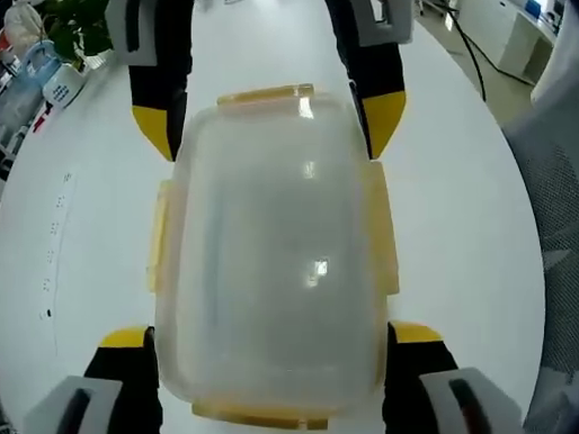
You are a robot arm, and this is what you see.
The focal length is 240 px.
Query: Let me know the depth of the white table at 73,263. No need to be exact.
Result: 192 millimeters
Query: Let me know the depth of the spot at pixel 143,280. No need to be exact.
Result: 176 millimeters
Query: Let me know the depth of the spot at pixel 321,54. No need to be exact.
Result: 248 millimeters
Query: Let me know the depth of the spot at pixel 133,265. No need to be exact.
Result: 182 millimeters
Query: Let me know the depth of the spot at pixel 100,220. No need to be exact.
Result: 204 millimeters
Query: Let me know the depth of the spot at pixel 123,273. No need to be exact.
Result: 181 millimeters
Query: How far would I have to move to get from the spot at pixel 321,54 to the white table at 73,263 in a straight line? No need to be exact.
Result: 400 millimeters
